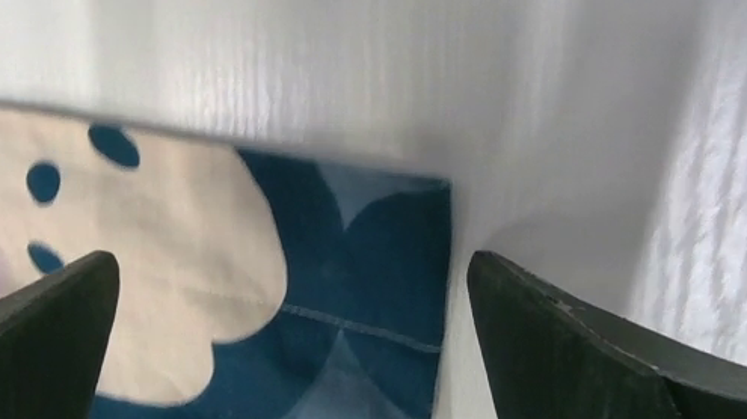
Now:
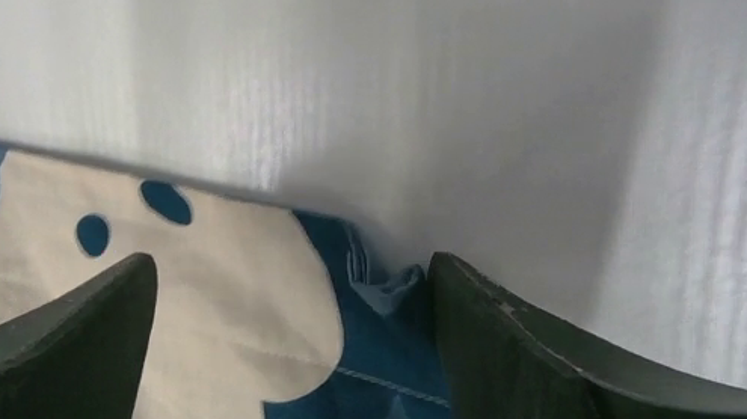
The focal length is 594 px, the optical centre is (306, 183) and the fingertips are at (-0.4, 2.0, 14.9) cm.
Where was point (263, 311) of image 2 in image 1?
[211, 252]
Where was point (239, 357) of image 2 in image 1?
[189, 301]
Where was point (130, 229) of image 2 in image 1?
[80, 176]
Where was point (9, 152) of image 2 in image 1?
out of view
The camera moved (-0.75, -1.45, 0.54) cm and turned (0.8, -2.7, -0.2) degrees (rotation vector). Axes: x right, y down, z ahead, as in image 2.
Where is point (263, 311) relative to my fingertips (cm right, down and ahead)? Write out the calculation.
In image 1: (211, 252)
Lens distortion: small
Corrected for the turn = (211, 252) rotated by (-0.8, 2.7, 0.2) degrees = (239, 260)
Disparity in y = 260 − 311 = -51 px
Pixels from centre = 260 − 183 = 77 px
Depth = (focal length × move down − pixels from centre × move ahead) / disparity = (594 × (-1.45) − 77 × 0.54) / (-51) = (-861.3 − 41.58) / (-51) = -902.88 / (-51) = 17.7 cm
Right of the camera = (x − centre x) × depth / focal length = (263 − 306) × 17.7 / 594 = -1.3 cm
Down from the camera = (y − centre y) × depth / focal length = (311 − 183) × 17.7 / 594 = 3.8 cm
Offset = (right, down, depth) − fingertips = (-1.3, 3.8, 17.7) − (-0.4, 2.0, 14.9) = (-0.9, 1.8, 2.8) cm
Would the fingertips close on that exact spot? no
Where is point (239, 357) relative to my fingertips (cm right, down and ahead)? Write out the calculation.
In image 1: (189, 301)
Lens distortion: small
Corrected for the turn = (189, 301) rotated by (-0.8, 2.7, 0.2) degrees = (217, 308)
Disparity in y = 308 − 357 = -49 px
Pixels from centre = 308 − 183 = 125 px
Depth = (focal length × move down − pixels from centre × move ahead) / disparity = (594 × (-1.45) − 125 × 0.54) / (-49) = (-861.3 − 67.5) / (-49) = -928.8 / (-49) = 19.0 cm
Right of the camera = (x − centre x) × depth / focal length = (239 − 306) × 19.0 / 594 = -2.1 cm
Down from the camera = (y − centre y) × depth / focal length = (357 − 183) × 19.0 / 594 = 5.6 cm
Offset = (right, down, depth) − fingertips = (-2.1, 5.6, 19.0) − (-0.4, 2.0, 14.9) = (-1.7, 3.6, 4.1) cm
Would the fingertips close on that exact spot? no
